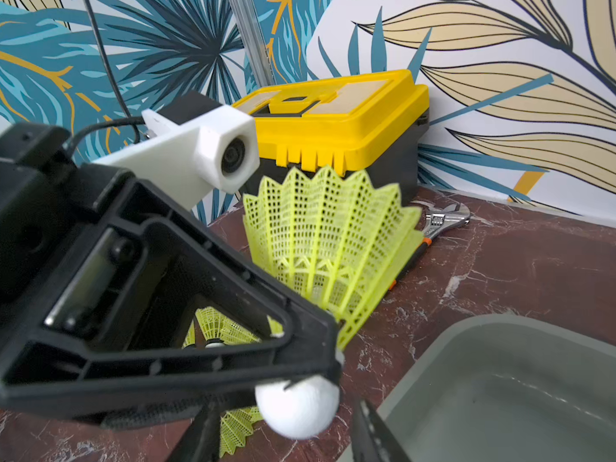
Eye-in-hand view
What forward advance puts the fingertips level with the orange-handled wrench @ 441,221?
~31.9 cm
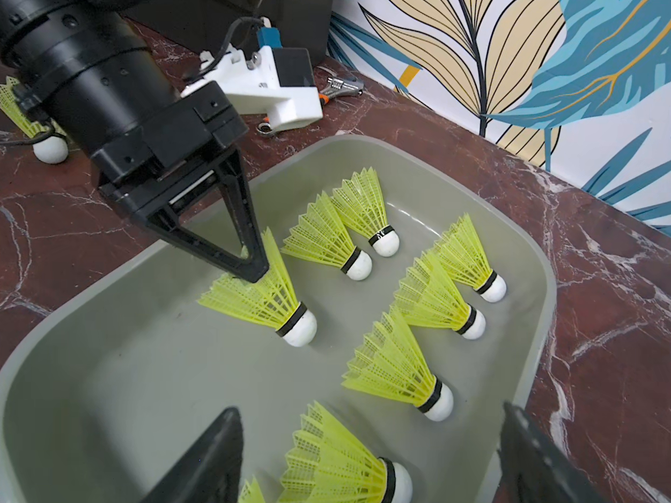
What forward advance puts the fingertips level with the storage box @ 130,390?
~10.9 cm
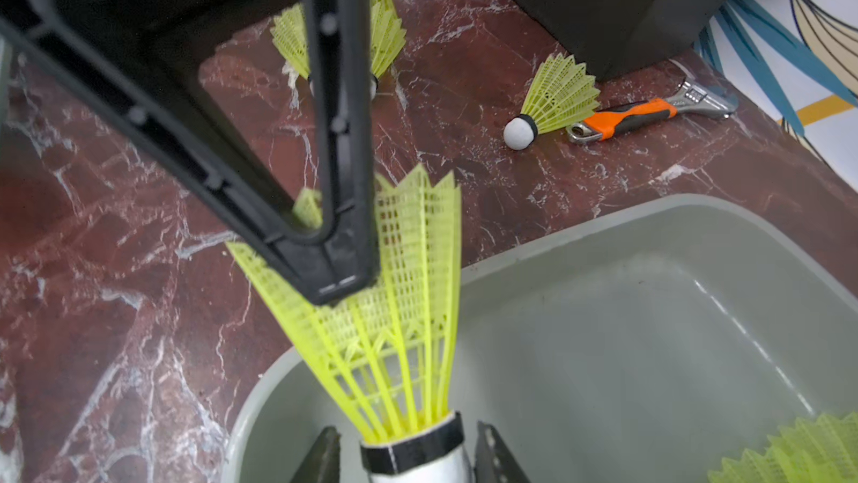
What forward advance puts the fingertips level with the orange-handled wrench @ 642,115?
~30.3 cm
